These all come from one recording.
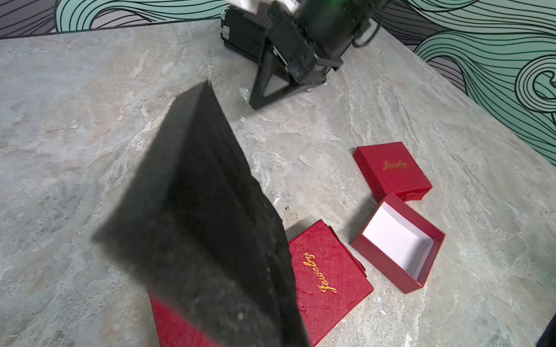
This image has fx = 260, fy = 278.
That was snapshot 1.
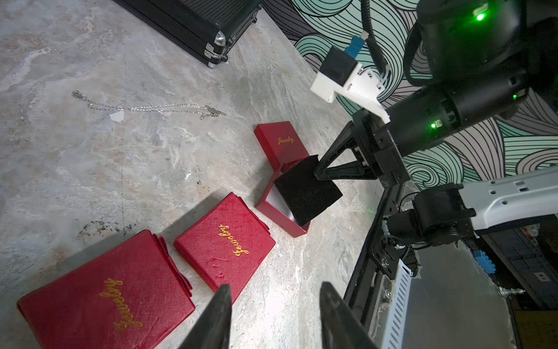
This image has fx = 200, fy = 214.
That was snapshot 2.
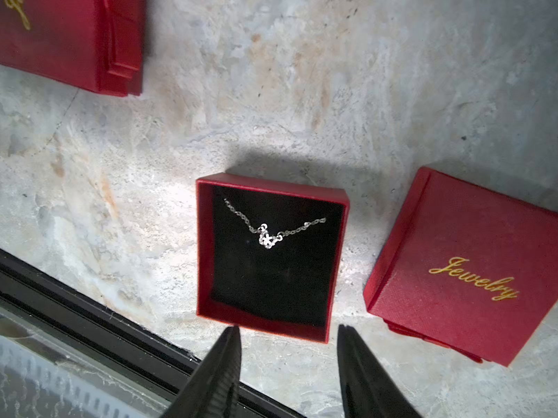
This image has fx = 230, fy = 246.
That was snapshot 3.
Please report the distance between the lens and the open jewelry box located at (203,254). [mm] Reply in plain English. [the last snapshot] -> The depth is 150 millimeters.
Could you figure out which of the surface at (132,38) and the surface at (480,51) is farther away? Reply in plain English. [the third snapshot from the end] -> Looks like the surface at (480,51).
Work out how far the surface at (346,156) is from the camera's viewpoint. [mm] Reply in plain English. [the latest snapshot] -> Around 138 millimeters.
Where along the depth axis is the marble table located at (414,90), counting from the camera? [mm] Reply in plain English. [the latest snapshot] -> Close to 123 millimeters.
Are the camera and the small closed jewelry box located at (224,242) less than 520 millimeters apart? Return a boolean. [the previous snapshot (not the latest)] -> True
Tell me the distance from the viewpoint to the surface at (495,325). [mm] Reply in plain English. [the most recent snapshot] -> Estimated at 127 millimeters.
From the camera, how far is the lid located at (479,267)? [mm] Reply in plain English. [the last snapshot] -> I'd say 120 millimeters.
